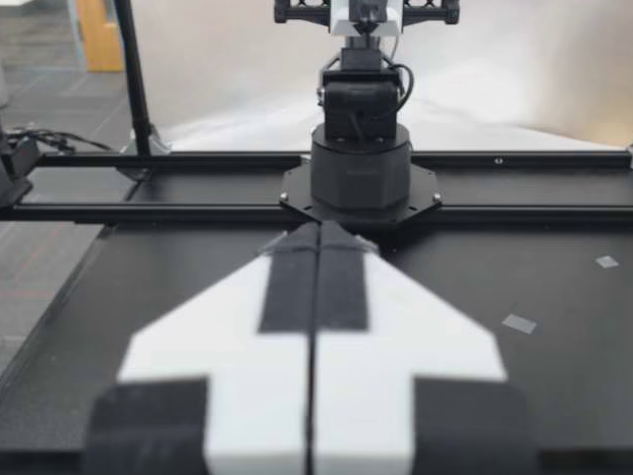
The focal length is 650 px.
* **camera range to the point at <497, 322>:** 628 millimeters.
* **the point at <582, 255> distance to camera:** 738 millimeters.
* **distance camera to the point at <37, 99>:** 3980 millimeters.
